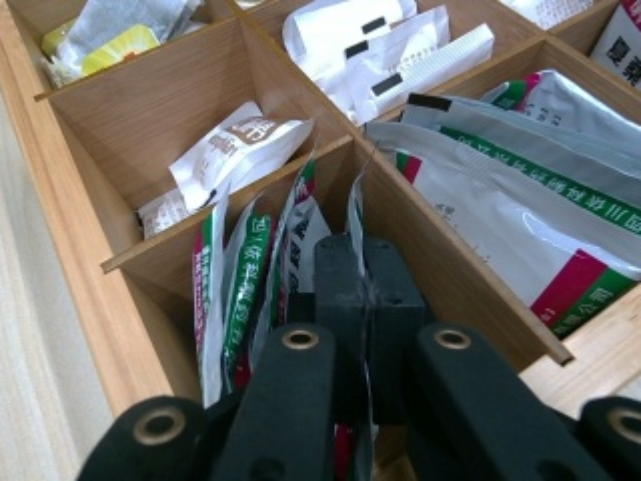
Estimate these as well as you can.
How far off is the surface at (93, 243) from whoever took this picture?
Close to 0.103m.
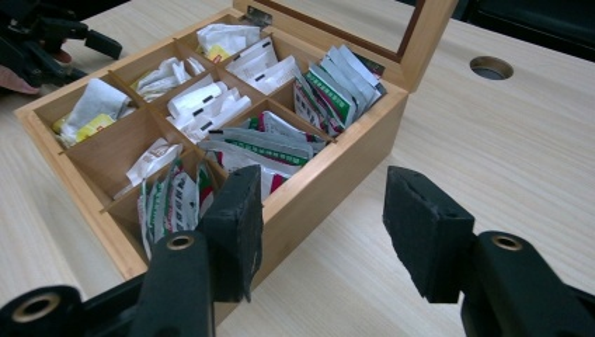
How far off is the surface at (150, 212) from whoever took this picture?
Close to 0.180m.
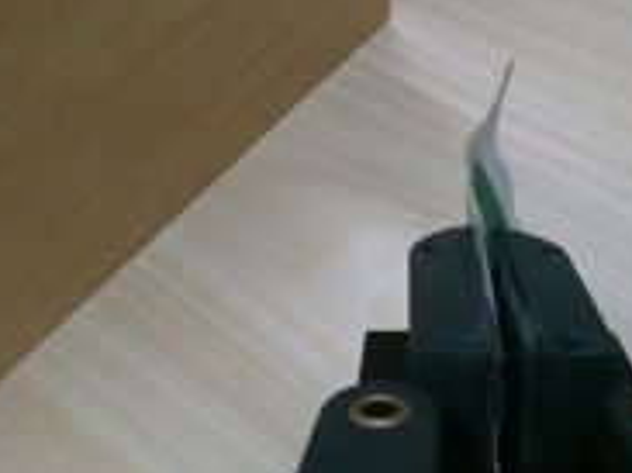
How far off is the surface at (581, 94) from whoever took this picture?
Close to 0.189m.
